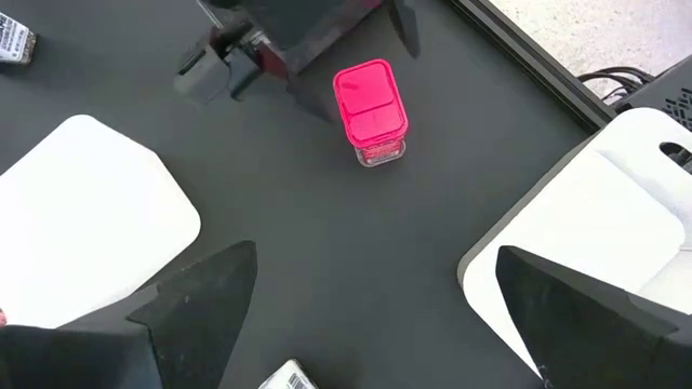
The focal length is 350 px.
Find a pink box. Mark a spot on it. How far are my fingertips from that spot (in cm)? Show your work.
Where the fingertips would meet: pixel (381, 255), depth ≈ 10.9 cm
Pink box: pixel (366, 91), depth ≈ 28.0 cm
Forward = object depth − fingertip depth = 28.0 − 10.9 = 17.1 cm
Right of the fingertips ≈ 0.4 cm
Down from the fingertips ≈ -10.2 cm
Distance = √(forward² + right² + down²) = √(17.1² + 0.4² + (-10.2)²) = 19.9 cm
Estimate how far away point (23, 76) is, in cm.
41.5
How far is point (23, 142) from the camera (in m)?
0.404
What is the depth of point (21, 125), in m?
0.407
